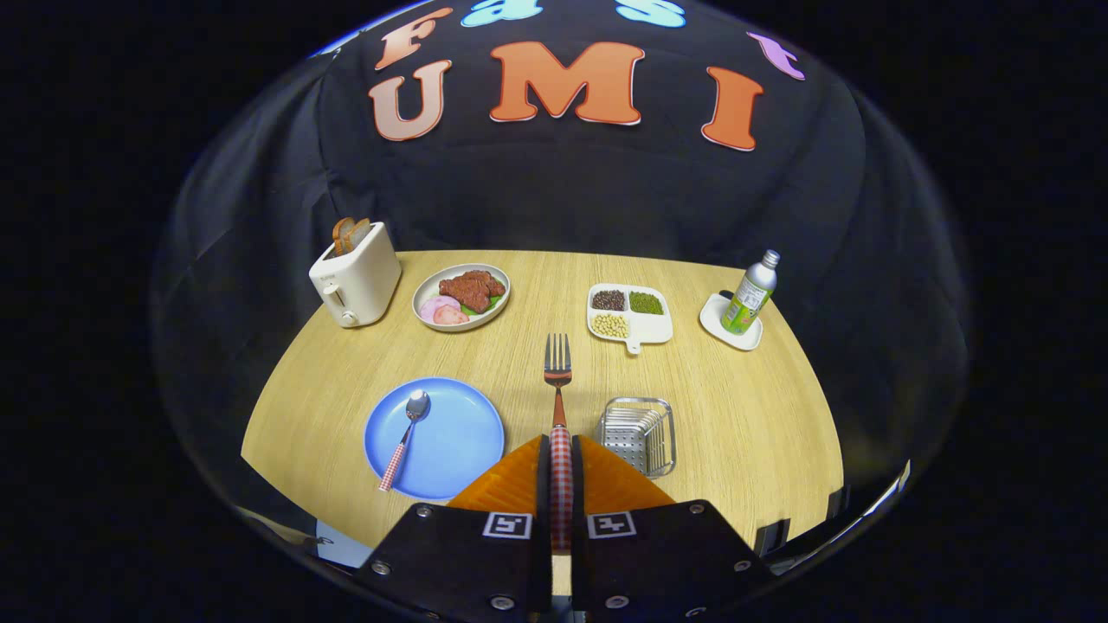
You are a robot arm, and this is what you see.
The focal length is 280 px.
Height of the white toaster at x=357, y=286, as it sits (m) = 0.166
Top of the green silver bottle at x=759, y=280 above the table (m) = 0.186
